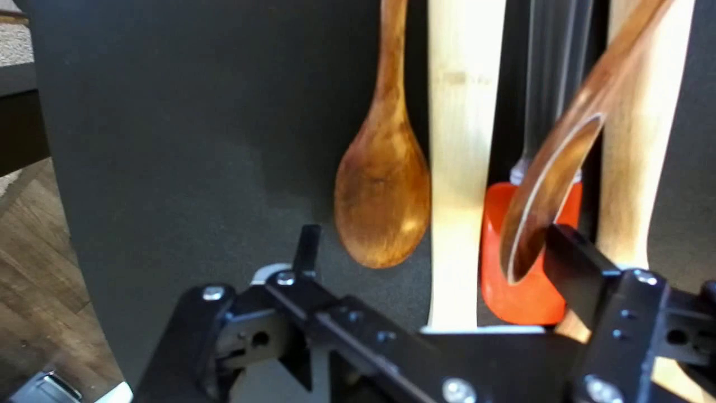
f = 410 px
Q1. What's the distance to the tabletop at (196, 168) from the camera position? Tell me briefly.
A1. The estimated depth of the tabletop at (196, 168) from the camera is 7.0 in.

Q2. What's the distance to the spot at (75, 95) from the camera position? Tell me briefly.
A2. The estimated depth of the spot at (75, 95) from the camera is 6.6 in.

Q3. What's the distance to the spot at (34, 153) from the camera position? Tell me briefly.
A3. The estimated depth of the spot at (34, 153) from the camera is 15.6 in.

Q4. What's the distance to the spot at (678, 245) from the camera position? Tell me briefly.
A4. The estimated depth of the spot at (678, 245) from the camera is 6.8 in.

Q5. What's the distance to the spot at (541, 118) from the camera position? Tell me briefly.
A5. The estimated depth of the spot at (541, 118) from the camera is 6.1 in.

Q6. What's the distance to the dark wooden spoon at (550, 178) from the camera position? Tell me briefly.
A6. The estimated depth of the dark wooden spoon at (550, 178) from the camera is 5.4 in.

